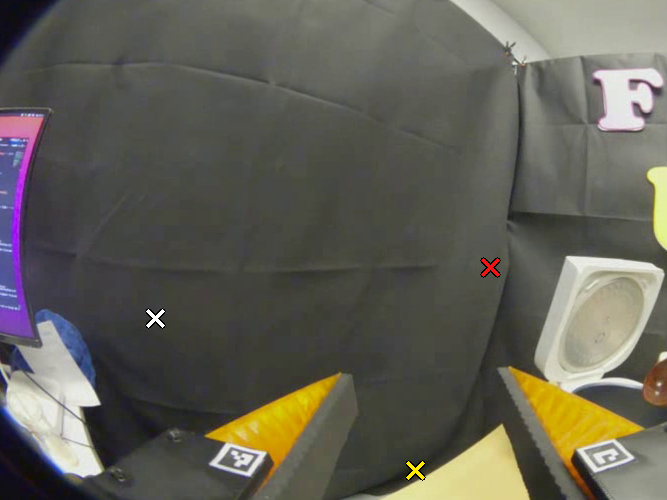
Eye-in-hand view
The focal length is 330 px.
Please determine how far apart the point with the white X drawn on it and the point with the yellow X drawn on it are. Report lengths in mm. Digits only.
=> 1142
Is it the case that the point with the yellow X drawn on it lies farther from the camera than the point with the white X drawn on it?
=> Yep.
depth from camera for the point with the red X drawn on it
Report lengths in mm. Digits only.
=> 1042
